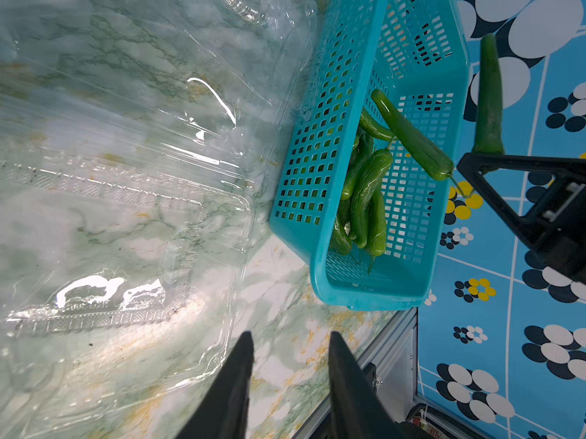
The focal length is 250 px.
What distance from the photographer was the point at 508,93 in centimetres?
40.4

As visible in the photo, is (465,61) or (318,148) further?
(465,61)

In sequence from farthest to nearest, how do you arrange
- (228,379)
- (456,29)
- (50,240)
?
(456,29) → (50,240) → (228,379)

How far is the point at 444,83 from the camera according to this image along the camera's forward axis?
1.255 feet

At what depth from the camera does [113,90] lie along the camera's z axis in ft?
0.511

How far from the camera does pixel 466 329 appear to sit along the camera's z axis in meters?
0.554

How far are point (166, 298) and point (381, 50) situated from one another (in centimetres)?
41.7

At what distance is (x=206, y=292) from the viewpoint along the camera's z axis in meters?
0.226

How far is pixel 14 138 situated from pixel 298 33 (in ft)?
0.825

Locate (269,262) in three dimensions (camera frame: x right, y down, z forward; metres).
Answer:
(-0.026, 0.043, 0.274)

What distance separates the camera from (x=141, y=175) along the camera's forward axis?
0.175m

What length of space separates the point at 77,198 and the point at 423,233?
38.2 cm

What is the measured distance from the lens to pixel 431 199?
36.6 centimetres

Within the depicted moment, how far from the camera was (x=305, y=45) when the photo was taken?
0.266 m

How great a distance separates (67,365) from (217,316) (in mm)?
108

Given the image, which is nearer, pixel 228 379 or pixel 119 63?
pixel 228 379

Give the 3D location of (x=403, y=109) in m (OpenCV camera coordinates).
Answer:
(0.191, -0.180, 0.425)
